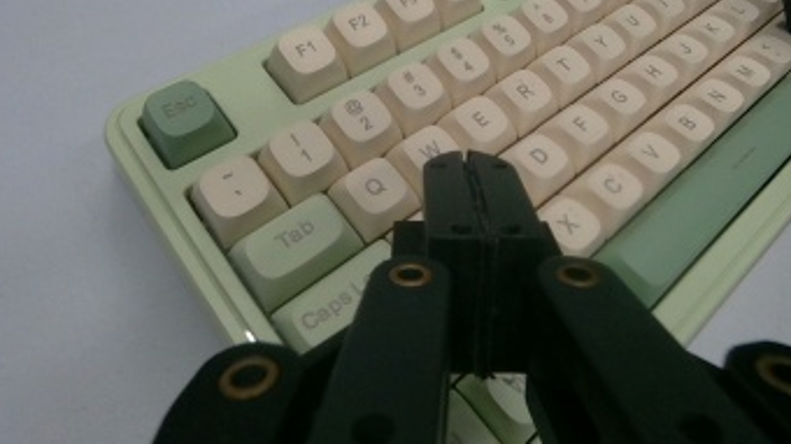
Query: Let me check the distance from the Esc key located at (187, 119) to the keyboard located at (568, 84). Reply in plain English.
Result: The Esc key located at (187, 119) and the keyboard located at (568, 84) sit about 0.110 meters from each other.
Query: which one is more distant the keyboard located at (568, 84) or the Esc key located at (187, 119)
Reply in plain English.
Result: Of the keyboard located at (568, 84) and the Esc key located at (187, 119), the one with the larger depth is the keyboard.
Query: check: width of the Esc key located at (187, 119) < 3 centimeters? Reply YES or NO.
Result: YES.
